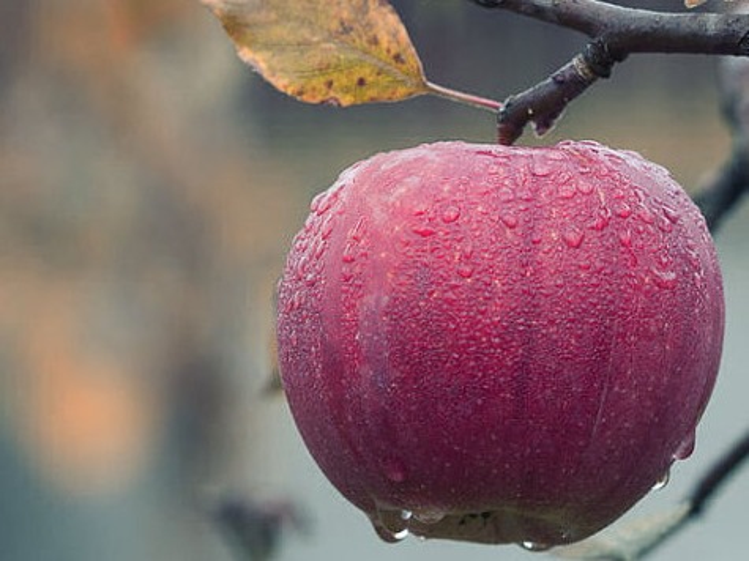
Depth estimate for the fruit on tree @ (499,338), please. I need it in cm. The fruit on tree @ (499,338) appears at a camera distance of 46.8 cm.
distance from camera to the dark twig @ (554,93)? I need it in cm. The camera sees the dark twig @ (554,93) at a depth of 47.7 cm.
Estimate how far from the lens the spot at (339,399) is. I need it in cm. From where the picture was taken, the spot at (339,399) is about 48.1 cm away.
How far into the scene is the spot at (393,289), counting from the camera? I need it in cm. Relative to the camera, the spot at (393,289) sits at a depth of 47.1 cm.
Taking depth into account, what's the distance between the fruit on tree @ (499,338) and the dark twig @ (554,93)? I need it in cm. Measured in 3D, the distance from the fruit on tree @ (499,338) to the dark twig @ (554,93) is 4.5 cm.
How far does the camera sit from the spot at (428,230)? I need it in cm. The camera sees the spot at (428,230) at a depth of 47.2 cm.
